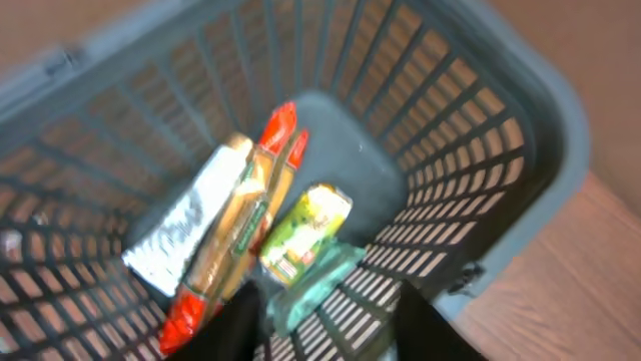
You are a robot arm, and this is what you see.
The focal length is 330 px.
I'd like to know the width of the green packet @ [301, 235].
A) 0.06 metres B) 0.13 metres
A) 0.06 metres
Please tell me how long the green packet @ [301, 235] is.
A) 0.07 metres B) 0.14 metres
B) 0.14 metres
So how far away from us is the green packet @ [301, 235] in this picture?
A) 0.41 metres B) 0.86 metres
A) 0.41 metres
